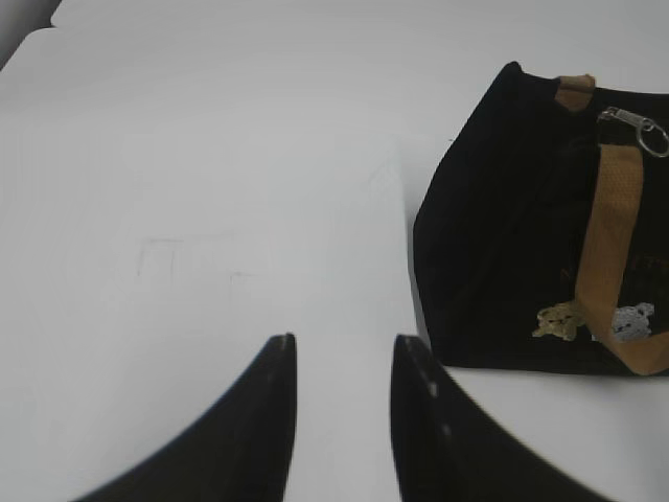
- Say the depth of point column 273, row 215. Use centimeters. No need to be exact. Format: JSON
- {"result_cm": 50}
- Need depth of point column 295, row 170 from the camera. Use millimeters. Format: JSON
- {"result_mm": 552}
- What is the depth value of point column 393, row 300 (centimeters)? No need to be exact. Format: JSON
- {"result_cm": 44}
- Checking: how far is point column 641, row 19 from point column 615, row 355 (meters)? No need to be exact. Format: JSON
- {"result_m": 0.75}
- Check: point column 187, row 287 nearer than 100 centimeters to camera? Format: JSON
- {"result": true}
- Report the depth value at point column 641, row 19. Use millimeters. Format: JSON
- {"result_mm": 883}
